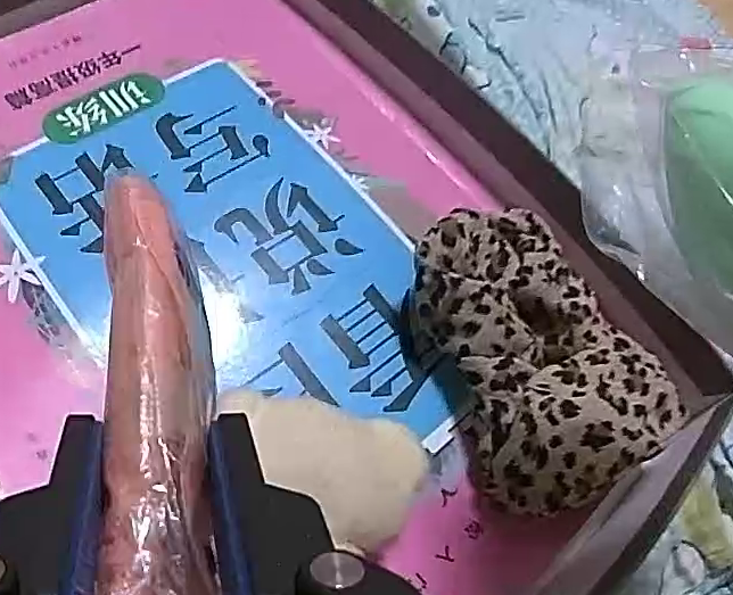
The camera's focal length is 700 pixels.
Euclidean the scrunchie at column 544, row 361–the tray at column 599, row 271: 54 millimetres.
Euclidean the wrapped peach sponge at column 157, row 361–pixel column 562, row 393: 132 millimetres.
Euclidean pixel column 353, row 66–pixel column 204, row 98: 69 millimetres.
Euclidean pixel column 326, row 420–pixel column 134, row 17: 198 millimetres.
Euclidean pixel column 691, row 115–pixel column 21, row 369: 188 millimetres.
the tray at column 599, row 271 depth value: 256 millimetres.
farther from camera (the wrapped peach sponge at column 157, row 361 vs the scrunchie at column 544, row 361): The scrunchie.
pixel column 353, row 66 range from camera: 290 millimetres.
